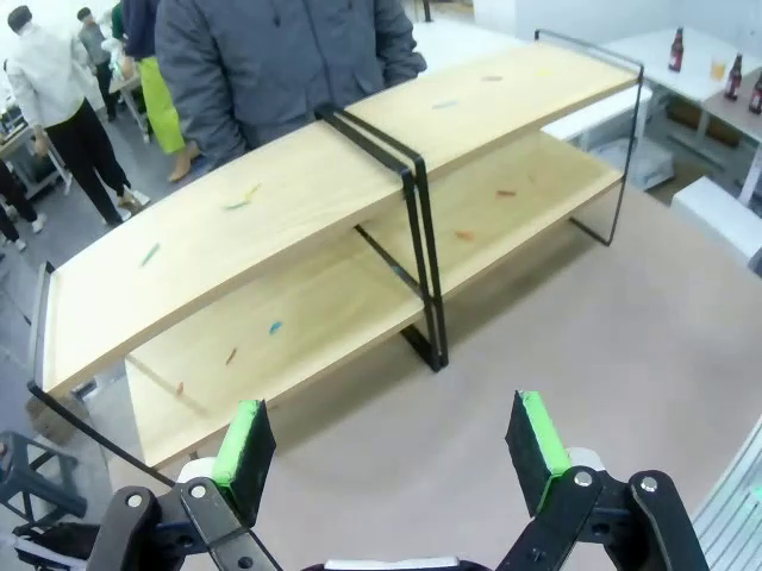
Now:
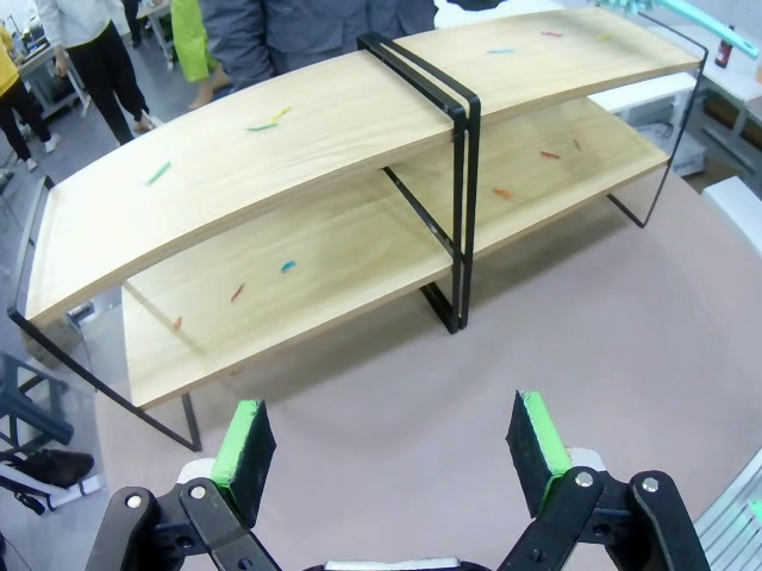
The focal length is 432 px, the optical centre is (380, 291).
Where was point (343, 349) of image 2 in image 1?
[337, 398]
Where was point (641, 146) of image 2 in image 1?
[593, 169]
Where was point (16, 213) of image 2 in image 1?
[11, 294]
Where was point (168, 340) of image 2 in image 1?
[173, 405]
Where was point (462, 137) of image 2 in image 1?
[412, 194]
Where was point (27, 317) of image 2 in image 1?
[45, 389]
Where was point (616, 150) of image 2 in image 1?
[570, 177]
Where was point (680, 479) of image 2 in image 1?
[674, 476]
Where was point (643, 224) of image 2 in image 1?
[608, 242]
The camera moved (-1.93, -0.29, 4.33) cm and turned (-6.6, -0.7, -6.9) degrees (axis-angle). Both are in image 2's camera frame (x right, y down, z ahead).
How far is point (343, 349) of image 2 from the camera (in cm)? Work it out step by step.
Same point in image 1: (337, 398)
Lens distortion: small
Without the rotation = (337, 398) rotated by (6.6, 0.7, 6.9) degrees = (334, 341)
Disparity in x = 334 - 343 = -9 px, too small to triangulate
Depth ≈ 61.0 cm
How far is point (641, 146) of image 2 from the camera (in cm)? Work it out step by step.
Same point in image 1: (593, 169)
Lens distortion: too large to triangulate
Depth ≈ 55.9 cm
